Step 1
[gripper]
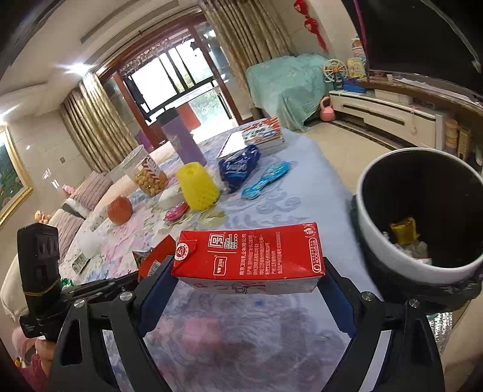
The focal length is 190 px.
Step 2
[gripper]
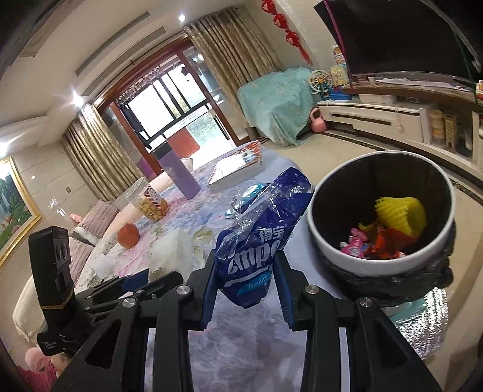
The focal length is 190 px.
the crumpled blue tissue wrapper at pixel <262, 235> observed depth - 111mm
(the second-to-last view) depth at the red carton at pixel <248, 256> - 91mm
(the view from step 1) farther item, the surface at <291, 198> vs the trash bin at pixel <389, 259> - the surface at <291, 198>
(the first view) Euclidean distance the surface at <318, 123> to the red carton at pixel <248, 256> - 1905mm
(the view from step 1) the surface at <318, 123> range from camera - 1626mm
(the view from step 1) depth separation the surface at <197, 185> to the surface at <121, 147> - 1851mm
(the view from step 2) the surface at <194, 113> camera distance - 3441mm
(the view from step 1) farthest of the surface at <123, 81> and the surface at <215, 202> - the surface at <123, 81>
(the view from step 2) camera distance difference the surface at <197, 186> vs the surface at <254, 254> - 463mm
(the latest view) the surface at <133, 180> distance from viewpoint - 2415mm
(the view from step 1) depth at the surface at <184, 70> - 2834mm
